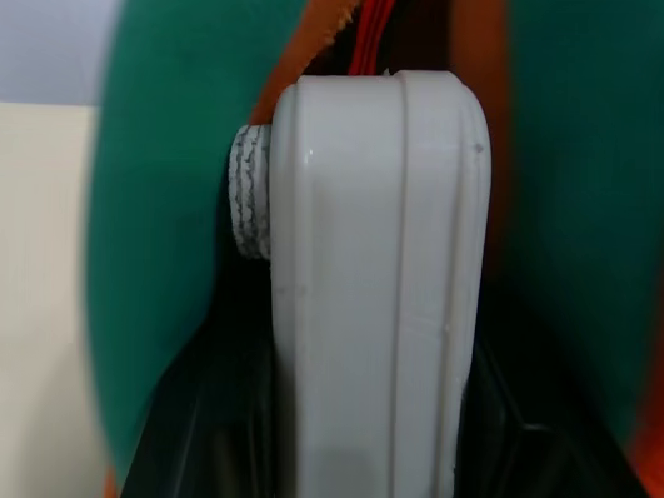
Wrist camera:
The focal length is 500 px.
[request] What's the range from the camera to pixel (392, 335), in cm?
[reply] 6.2
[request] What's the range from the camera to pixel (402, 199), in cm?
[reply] 6.0
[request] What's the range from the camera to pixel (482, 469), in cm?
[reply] 6.3
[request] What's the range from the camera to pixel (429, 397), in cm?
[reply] 6.4
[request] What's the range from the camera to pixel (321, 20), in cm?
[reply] 7.7
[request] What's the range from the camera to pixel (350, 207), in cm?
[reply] 6.0
